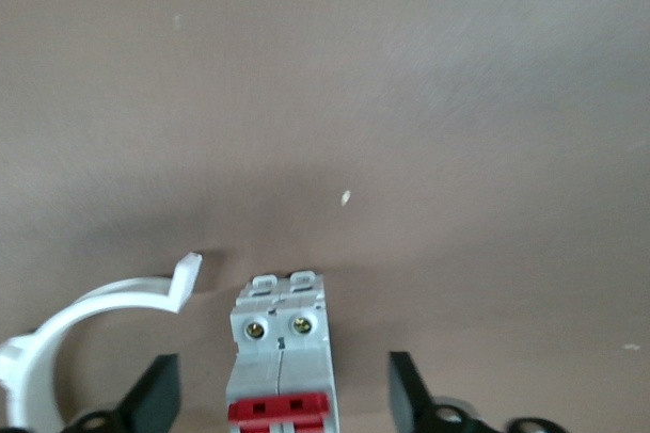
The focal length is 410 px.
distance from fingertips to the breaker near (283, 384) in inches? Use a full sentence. The Euclidean distance from the gripper fingertips to the breaker near (283, 384) is 1.2 inches.
